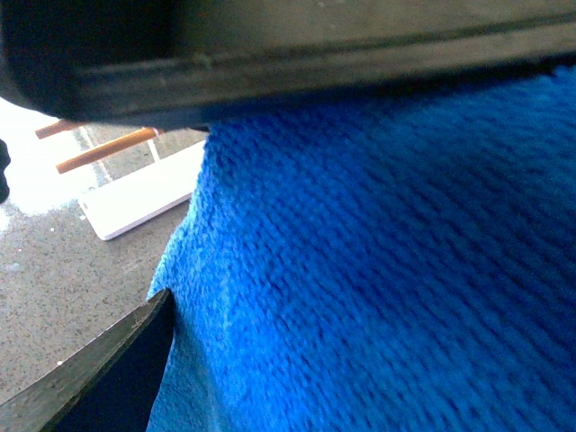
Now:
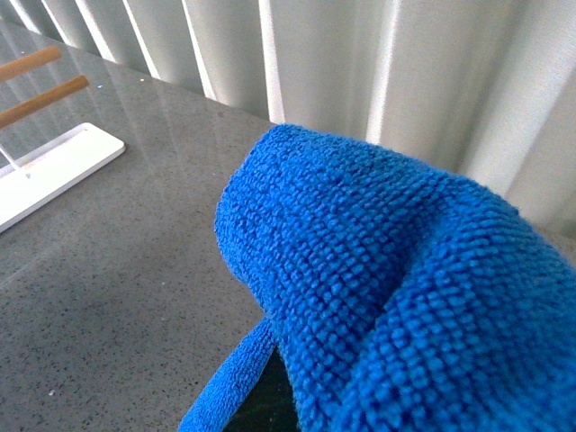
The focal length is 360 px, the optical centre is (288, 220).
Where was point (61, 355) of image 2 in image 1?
hidden
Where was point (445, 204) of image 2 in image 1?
moved
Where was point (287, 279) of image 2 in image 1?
moved
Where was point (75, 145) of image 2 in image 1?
hidden
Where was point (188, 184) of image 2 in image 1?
hidden
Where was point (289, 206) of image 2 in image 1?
moved
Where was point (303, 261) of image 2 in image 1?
moved
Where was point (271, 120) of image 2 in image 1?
hidden
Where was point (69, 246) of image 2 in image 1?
hidden
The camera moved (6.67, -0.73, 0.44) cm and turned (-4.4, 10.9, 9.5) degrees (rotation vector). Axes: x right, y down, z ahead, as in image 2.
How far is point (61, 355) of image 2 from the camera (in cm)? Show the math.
In image 1: hidden, so can't triangulate
Estimated depth ≈ 33.6 cm
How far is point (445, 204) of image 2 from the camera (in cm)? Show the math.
In image 1: it moved, so can't triangulate
Estimated depth ≈ 6.3 cm
